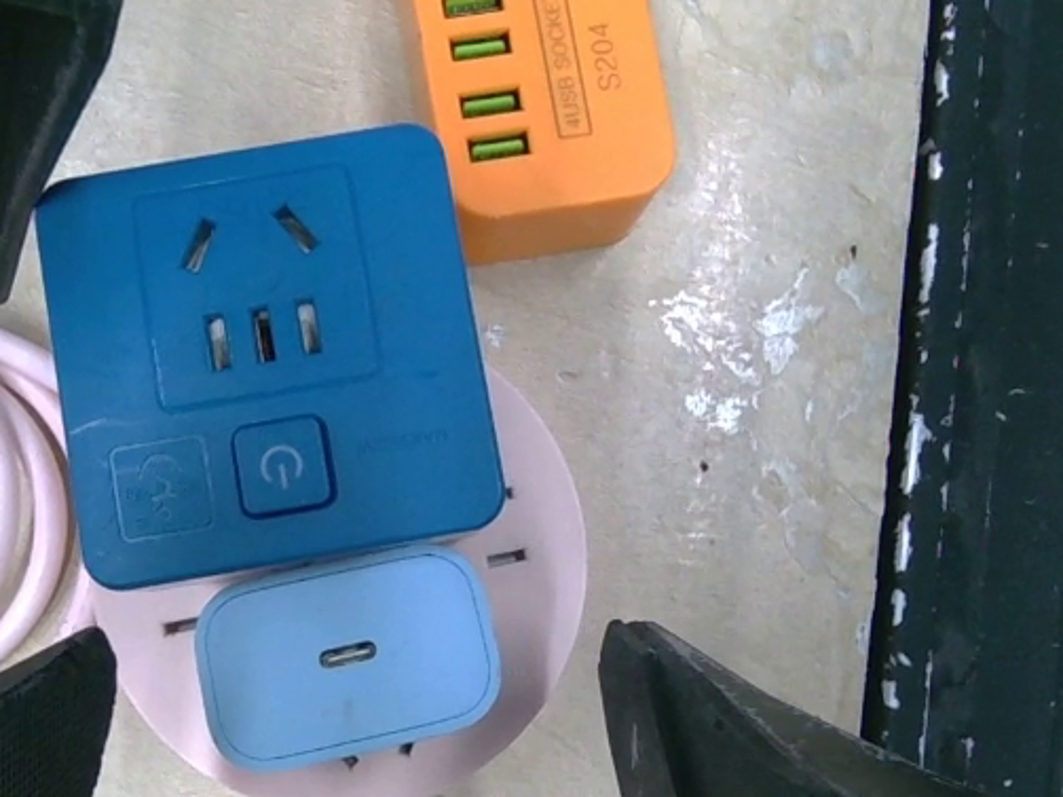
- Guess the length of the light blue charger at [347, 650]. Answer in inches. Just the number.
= 1.6
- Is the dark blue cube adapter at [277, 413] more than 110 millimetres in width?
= No
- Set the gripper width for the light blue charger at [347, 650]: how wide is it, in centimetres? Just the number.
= 2.7
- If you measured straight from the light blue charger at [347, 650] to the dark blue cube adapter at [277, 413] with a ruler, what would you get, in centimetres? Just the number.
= 3.5
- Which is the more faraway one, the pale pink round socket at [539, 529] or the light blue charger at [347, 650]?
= pale pink round socket
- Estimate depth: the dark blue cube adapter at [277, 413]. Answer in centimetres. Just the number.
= 12.5
